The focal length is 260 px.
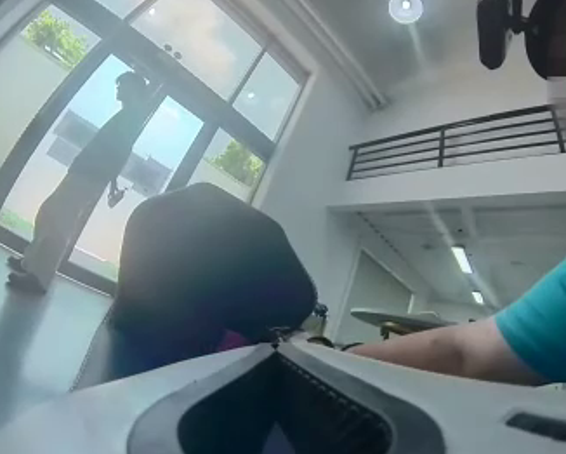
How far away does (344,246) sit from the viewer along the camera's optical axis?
467.6 cm

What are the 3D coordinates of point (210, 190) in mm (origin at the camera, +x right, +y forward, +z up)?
(-181, 638, 92)

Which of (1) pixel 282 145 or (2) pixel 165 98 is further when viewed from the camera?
(1) pixel 282 145

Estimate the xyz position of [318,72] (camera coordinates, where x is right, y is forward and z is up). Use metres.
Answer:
(0.644, 4.150, 2.700)

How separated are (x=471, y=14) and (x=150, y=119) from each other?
5401mm

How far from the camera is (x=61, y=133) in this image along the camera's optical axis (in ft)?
6.908

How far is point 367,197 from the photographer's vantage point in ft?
12.410

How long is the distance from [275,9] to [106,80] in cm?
287.6

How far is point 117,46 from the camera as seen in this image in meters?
2.371

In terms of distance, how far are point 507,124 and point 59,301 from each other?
514.9cm

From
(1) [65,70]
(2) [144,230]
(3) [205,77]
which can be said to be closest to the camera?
(2) [144,230]

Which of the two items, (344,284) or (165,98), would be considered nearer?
(165,98)

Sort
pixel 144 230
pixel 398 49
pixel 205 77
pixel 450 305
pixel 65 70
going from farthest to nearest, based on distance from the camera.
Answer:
pixel 450 305, pixel 398 49, pixel 205 77, pixel 65 70, pixel 144 230

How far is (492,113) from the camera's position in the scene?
9.762 feet

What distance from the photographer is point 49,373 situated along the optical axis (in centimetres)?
76.3

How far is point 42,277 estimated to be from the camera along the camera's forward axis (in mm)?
1404

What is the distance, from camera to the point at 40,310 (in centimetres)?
121.1

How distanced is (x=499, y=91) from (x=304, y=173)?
10.675 ft

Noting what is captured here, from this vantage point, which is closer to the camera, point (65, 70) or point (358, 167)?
point (65, 70)

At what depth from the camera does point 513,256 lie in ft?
12.488

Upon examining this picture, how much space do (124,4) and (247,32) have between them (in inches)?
75.61

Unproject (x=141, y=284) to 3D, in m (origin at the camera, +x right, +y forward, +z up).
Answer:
(-0.288, 0.490, -0.120)

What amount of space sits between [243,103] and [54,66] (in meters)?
2.483
